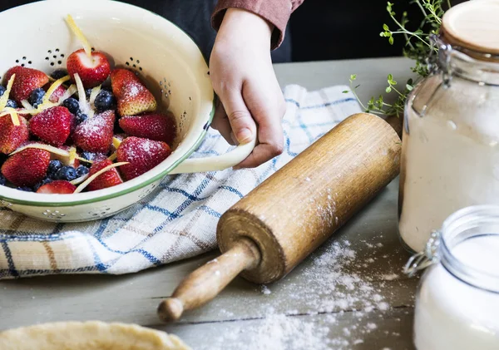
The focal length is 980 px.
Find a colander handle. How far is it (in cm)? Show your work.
Pixel: (215, 160)
Endpoints: (169, 173), (255, 145)
Size in the image = √((255 − 169)² + (173 − 145)²) = 90 px
Real size ≈ 7.2 cm
Distance from the camera = focal length × real size / size in the image = 980 × 7.2 / 90 = 78.4 cm
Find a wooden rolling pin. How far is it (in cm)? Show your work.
Pixel: (294, 209)
Endpoints: (163, 319), (392, 128)
Size in the image = √((392 − 163)² + (319 − 128)²) = 298 px
Real size ≈ 23.0 cm
Distance from the camera = focal length × real size / size in the image = 980 × 23.0 / 298 = 75.6 cm
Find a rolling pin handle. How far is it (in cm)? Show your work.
Pixel: (209, 280)
Endpoints: (159, 317), (256, 246)
Size in the image = √((256 − 159)² + (317 − 246)²) = 120 px
Real size ≈ 8.5 cm
Distance from the camera = focal length × real size / size in the image = 980 × 8.5 / 120 = 69.4 cm
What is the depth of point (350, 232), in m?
0.81
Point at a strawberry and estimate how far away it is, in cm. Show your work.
Pixel: (150, 126)
Endpoints: (120, 123), (175, 130)
Size in the image = √((175 − 120)² + (130 − 123)²) = 55 px
Real size ≈ 4.9 cm
Distance from the camera = focal length × real size / size in the image = 980 × 4.9 / 55 = 87.3 cm
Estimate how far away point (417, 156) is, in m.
0.73
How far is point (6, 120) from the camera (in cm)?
84.4
